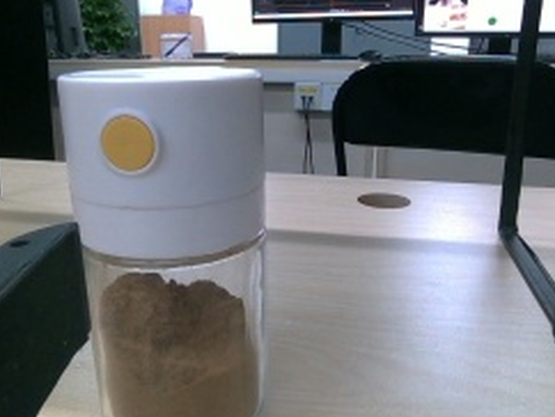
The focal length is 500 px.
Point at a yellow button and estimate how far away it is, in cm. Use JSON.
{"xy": [127, 140], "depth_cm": 12.5}
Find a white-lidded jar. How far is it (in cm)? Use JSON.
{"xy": [161, 124], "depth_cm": 12.5}
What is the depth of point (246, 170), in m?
0.142
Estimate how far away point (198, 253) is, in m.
0.139
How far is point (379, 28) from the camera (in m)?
2.106
